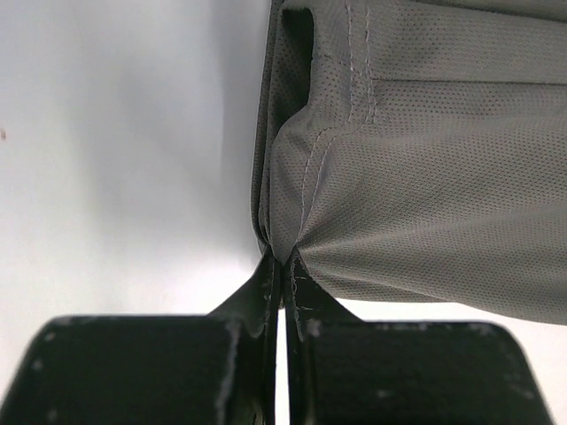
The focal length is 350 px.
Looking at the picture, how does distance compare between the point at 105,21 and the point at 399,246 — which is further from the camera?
the point at 399,246

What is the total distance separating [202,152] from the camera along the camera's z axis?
0.419ft

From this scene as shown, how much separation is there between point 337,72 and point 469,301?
0.404 feet

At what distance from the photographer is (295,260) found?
0.423 ft

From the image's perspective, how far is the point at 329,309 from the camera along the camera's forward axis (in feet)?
0.28

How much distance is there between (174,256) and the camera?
153mm

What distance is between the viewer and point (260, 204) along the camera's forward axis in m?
0.14

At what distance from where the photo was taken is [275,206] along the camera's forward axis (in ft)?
0.44

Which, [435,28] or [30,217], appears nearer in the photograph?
[435,28]

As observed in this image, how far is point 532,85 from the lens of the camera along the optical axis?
123 millimetres

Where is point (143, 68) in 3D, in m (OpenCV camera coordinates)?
(-0.046, -0.048, 0.112)

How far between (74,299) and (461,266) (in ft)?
0.60

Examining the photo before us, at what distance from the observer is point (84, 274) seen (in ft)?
0.52

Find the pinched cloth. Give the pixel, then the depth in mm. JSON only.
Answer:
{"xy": [372, 204], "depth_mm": 140}

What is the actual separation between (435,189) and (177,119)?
10.2cm

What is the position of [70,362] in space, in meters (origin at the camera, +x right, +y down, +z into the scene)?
(-0.020, 0.014, 0.032)

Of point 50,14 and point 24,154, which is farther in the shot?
point 24,154

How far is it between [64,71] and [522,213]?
0.18m
